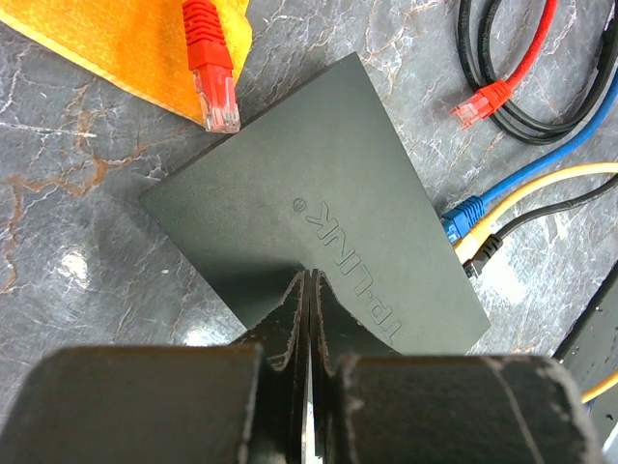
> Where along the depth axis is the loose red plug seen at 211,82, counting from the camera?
Depth: 0.125 metres.
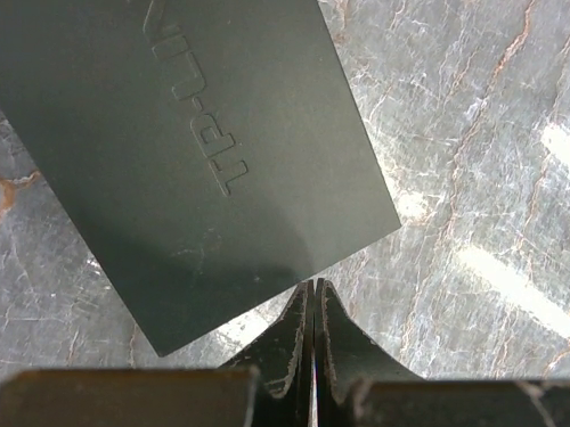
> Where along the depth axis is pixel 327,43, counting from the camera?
Depth: 0.150 metres.
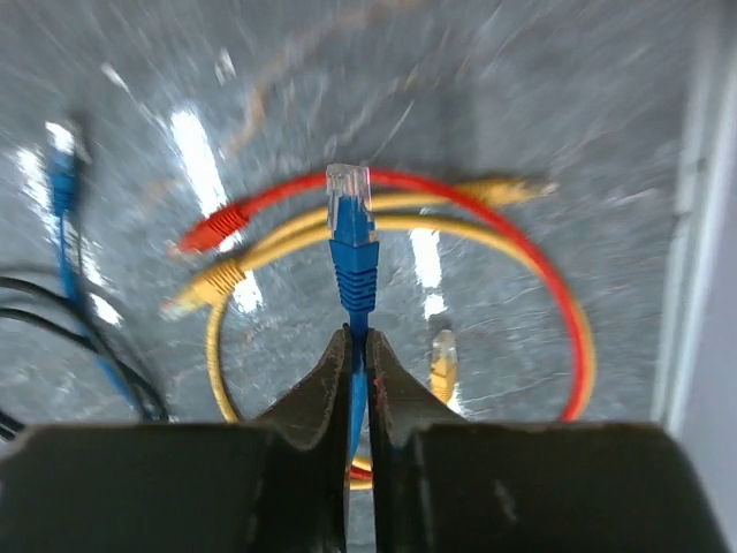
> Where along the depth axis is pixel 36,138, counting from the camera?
Depth: 0.201 metres.
